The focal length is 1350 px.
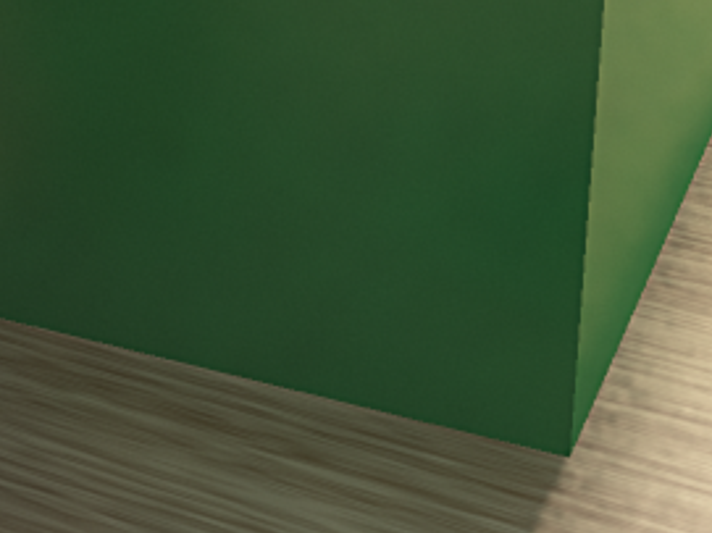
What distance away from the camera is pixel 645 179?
46.7 cm

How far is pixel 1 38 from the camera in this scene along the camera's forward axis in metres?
0.44

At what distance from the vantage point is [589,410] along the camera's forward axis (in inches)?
18.04

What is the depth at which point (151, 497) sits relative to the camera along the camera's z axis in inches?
17.14

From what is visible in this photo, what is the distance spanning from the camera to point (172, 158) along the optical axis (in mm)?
441

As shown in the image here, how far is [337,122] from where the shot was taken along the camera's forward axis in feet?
1.33

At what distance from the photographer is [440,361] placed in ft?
1.45

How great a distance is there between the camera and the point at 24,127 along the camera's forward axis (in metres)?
0.46
